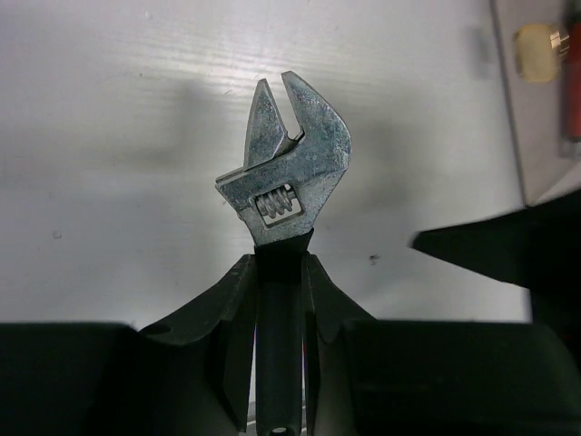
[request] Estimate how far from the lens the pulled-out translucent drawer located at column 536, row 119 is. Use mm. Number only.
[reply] 299
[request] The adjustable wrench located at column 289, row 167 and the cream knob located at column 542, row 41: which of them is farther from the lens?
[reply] cream knob
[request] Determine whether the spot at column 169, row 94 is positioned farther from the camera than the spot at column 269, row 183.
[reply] yes
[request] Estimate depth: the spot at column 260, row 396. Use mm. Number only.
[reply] 129
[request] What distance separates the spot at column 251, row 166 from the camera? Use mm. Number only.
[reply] 126
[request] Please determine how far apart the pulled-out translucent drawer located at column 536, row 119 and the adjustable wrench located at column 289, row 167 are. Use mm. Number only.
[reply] 280
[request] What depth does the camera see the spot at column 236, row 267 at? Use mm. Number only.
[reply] 127
